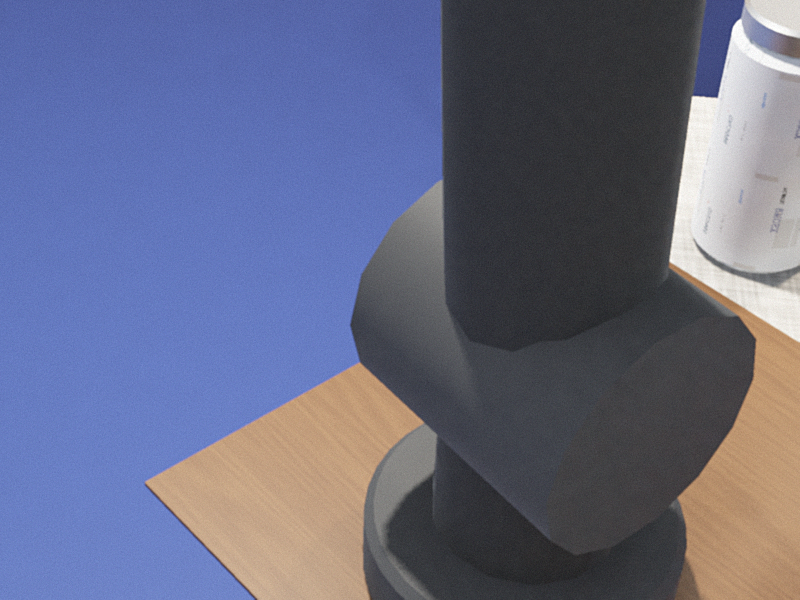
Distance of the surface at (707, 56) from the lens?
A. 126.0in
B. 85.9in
B
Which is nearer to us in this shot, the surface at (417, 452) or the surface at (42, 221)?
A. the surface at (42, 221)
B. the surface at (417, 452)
B
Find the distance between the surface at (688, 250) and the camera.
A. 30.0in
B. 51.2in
A
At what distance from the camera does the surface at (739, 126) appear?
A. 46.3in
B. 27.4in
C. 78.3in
B
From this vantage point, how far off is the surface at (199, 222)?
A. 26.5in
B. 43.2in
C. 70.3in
C
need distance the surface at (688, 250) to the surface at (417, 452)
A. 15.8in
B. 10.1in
B
